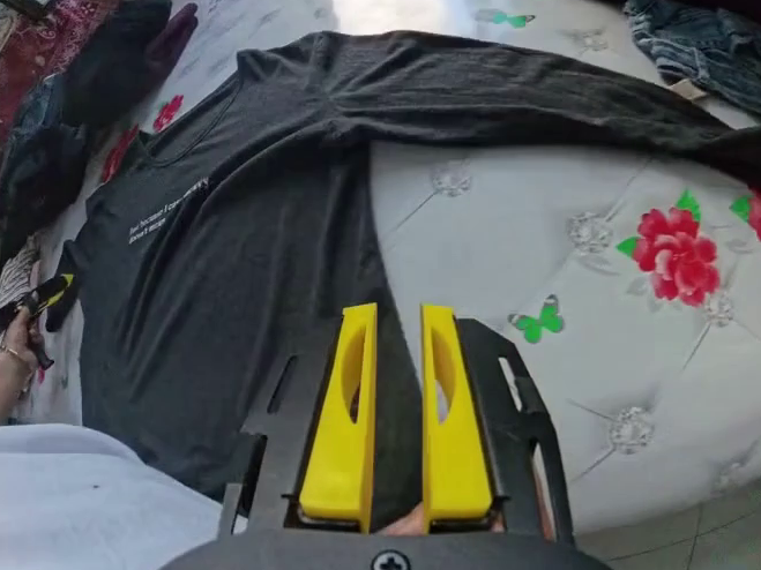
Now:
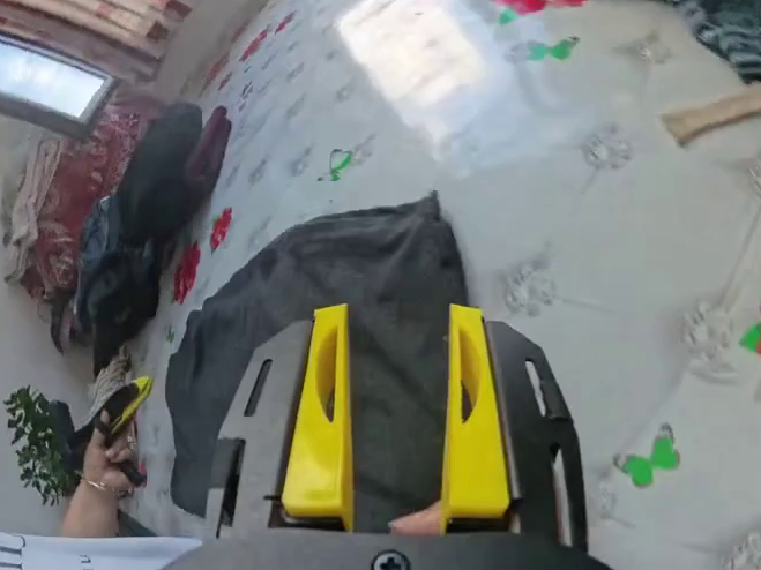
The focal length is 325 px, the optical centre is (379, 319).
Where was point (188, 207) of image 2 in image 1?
[135, 94]
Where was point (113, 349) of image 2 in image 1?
[23, 238]
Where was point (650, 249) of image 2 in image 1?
[551, 168]
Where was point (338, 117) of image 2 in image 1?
[312, 30]
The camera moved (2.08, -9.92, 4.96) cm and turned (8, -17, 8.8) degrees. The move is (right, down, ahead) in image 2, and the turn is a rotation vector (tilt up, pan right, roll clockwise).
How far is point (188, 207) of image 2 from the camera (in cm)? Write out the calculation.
Match in image 1: (135, 94)
Lens distortion: too large to triangulate
Estimated depth: about 79.6 cm
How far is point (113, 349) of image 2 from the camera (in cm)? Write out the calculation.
Match in image 1: (23, 238)
Lens distortion: too large to triangulate
Estimated depth: about 112.2 cm
